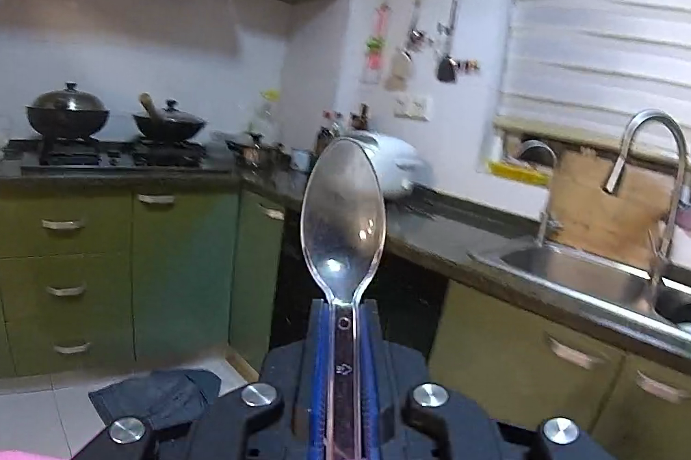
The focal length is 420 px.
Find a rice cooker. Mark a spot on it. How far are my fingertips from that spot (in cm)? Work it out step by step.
Where the fingertips would meet: pixel (340, 321), depth ~ 13.1 cm
Rice cooker: pixel (397, 162), depth ~ 132.3 cm
Ahead = object depth - fingertip depth = 132.3 - 13.1 = 119.2 cm
Right of the fingertips ~ 17.8 cm
Down from the fingertips ~ -19.1 cm
Total distance = sqrt(ahead**2 + right**2 + down**2) = sqrt(119.2**2 + 17.8**2 + (-19.1)**2) = 122.0 cm
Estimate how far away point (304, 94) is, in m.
1.955
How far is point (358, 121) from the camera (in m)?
1.703
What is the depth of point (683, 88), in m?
0.920
